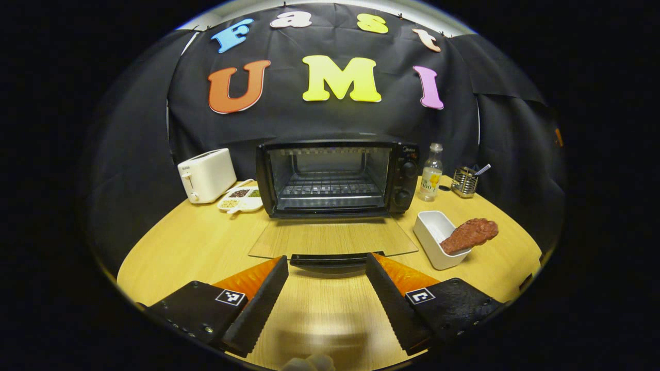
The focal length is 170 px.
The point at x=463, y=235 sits 194 mm from the camera.
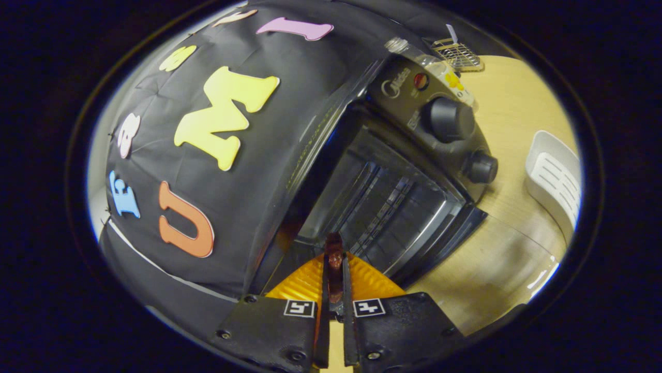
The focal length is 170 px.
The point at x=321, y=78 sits 397 mm from the camera.
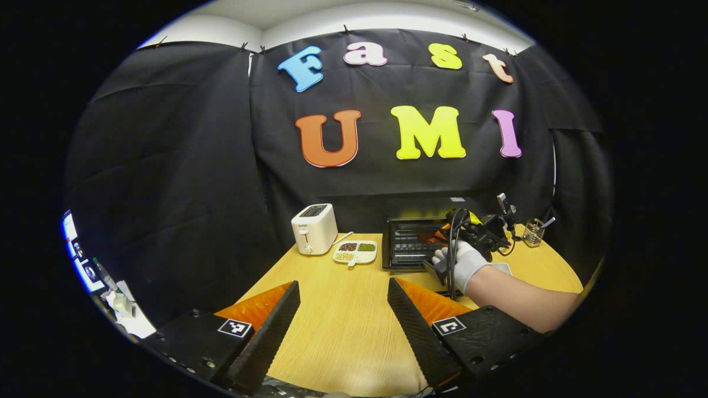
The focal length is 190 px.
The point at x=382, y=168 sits 825 mm from the camera.
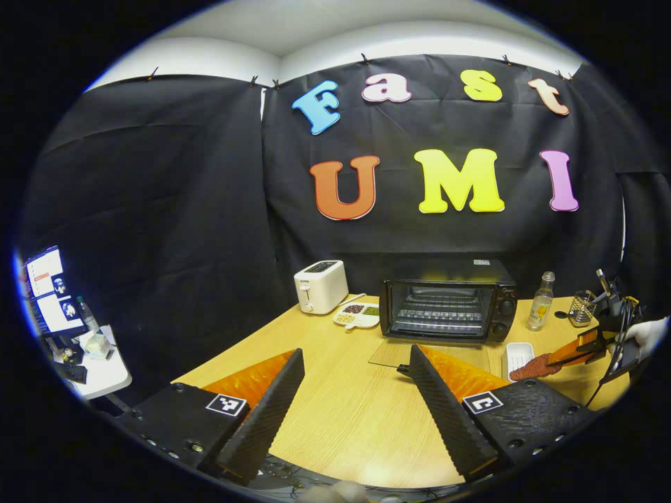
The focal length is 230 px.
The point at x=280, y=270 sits 1067 mm from the camera.
